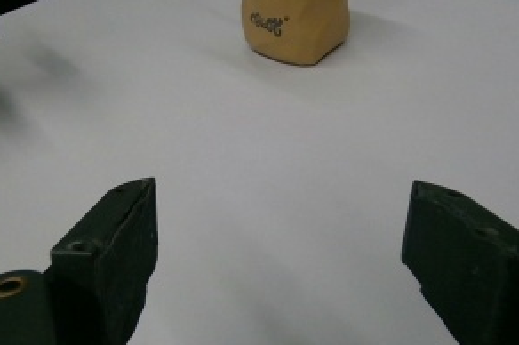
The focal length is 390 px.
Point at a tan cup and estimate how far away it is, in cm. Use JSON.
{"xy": [294, 4], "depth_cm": 26.4}
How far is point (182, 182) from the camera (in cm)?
23.3
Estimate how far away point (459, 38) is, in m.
0.289
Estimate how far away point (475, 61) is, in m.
0.266
